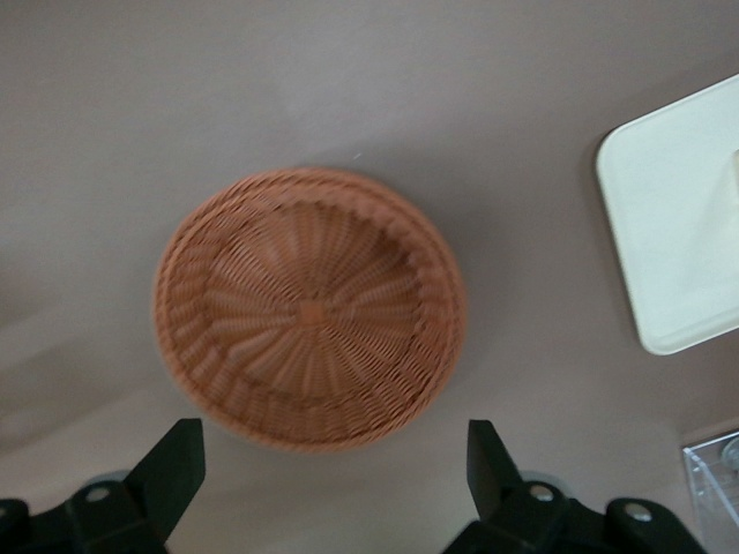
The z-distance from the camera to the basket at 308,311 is 46.3 centimetres.
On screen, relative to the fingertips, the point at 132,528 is lower.
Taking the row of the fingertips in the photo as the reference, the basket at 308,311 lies above it.
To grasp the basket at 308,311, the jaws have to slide left.
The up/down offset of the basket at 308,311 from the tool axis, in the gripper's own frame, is 2.6 centimetres down.
